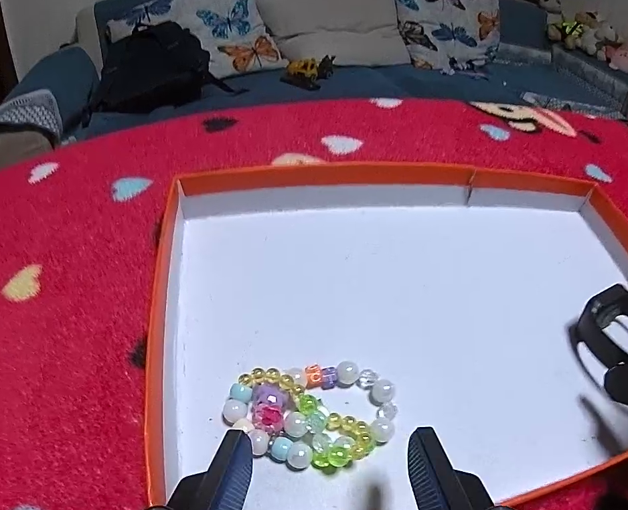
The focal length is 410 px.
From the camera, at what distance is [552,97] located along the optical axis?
148.1 centimetres

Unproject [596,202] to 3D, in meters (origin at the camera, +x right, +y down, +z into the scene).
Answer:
(0.215, -0.051, 0.265)

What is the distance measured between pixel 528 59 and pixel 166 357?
7.808 feet

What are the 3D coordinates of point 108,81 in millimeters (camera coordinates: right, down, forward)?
(-664, -597, 1160)

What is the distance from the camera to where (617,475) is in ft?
0.451

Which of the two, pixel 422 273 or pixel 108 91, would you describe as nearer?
pixel 422 273

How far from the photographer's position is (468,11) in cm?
158.9

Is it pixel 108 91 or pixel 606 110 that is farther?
pixel 606 110

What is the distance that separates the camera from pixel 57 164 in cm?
32.8

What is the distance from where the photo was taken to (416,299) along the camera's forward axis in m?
0.209

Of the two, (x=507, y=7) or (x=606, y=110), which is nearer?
(x=606, y=110)

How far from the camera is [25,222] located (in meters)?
0.268

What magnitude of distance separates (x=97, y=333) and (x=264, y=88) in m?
1.250

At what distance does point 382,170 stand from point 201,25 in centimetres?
143.7

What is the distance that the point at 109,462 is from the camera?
0.475ft

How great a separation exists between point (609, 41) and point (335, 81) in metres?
1.583

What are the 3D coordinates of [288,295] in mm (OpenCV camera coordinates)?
(-13, 20, 207)

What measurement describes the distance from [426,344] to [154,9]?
160.2 centimetres

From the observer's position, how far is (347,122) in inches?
14.19

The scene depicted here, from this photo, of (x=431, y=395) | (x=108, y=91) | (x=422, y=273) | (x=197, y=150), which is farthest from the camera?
(x=108, y=91)

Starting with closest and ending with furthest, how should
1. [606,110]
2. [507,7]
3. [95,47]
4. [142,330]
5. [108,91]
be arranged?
[142,330]
[108,91]
[95,47]
[606,110]
[507,7]

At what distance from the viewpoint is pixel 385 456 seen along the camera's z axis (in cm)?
14.9

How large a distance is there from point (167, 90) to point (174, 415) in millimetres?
1211
